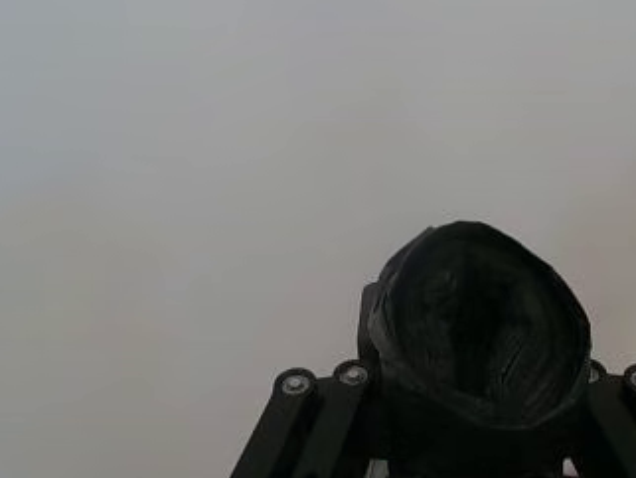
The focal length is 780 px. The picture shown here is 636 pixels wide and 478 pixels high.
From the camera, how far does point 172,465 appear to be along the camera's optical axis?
347mm

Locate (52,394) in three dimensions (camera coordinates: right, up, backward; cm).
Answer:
(-10.1, -6.0, -32.2)

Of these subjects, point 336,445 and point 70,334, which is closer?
point 336,445

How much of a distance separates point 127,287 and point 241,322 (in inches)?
2.06

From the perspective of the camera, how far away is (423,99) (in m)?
0.369

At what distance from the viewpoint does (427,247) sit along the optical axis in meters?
0.156

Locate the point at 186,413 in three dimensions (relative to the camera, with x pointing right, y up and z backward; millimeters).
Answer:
(-55, -75, -347)

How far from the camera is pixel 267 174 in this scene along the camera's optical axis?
1.152 ft

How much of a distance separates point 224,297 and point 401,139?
11.1 centimetres

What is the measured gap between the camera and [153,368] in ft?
1.110

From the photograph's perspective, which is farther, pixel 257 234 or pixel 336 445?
pixel 257 234

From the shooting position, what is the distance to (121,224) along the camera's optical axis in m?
0.326

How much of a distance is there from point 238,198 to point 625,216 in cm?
21.9

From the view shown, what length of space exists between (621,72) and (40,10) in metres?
0.276

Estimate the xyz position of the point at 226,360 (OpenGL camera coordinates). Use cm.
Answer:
(-3.9, -5.3, -35.3)

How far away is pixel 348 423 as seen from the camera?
14.4 centimetres

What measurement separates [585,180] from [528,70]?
0.071 meters

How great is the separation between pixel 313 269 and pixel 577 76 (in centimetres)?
16.8

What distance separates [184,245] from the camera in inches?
13.34

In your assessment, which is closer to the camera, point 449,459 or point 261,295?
point 449,459

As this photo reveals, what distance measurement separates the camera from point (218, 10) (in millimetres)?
324
